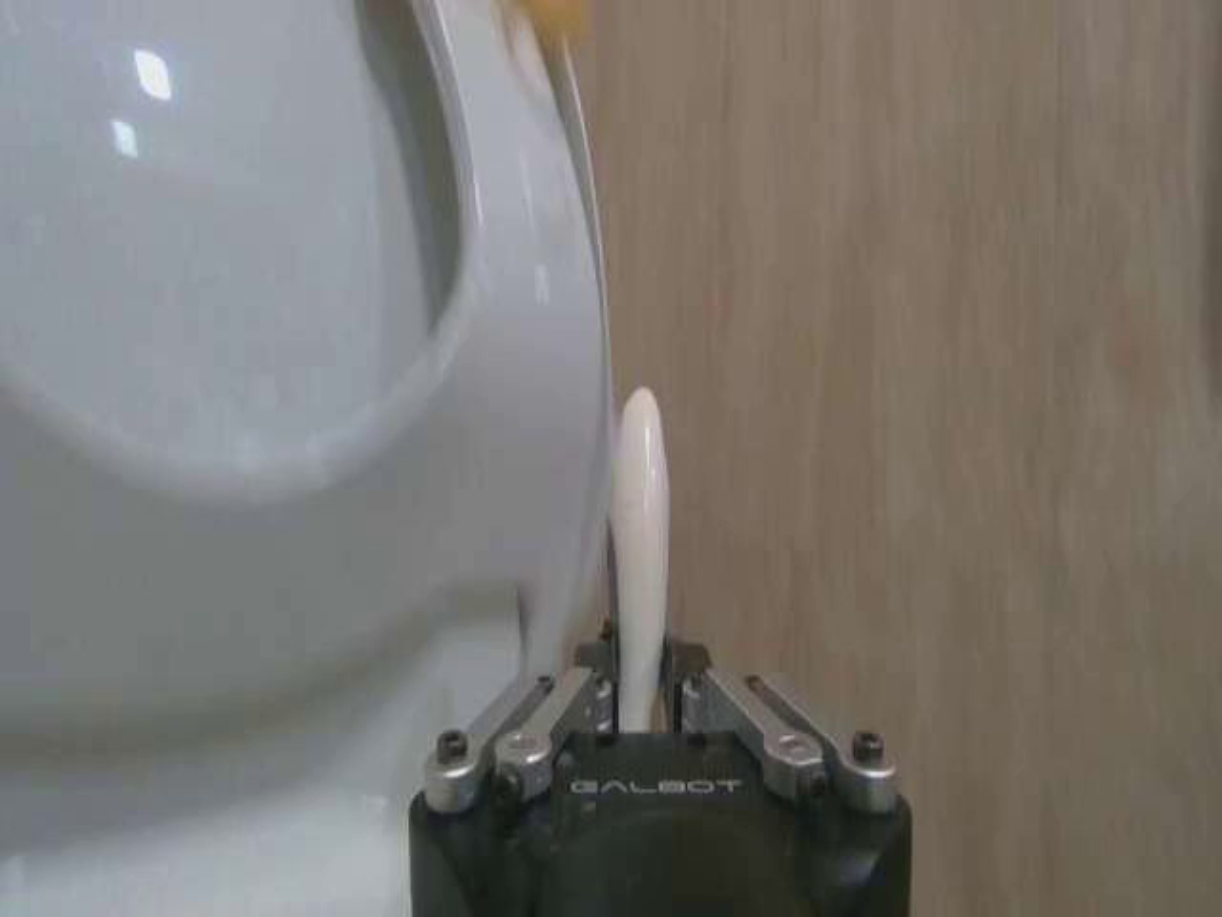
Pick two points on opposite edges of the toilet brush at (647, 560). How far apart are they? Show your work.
Actual size ~ 1.9 cm
Endpoints: (613, 560), (669, 560)
Apparent size = 669 - 613 = 56 px
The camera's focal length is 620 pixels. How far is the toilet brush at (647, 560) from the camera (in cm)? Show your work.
Depth = focal length * actual size / apparent size = 620 * 1.9 / 56 = 21.0 cm
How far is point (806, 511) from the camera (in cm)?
54.1
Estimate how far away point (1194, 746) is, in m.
0.37
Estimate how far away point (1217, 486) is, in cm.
37.0
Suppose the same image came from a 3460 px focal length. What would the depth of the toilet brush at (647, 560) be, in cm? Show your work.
Depth = focal length * actual size / apparent size = 3460 * 1.9 / 56 = 117.4 cm
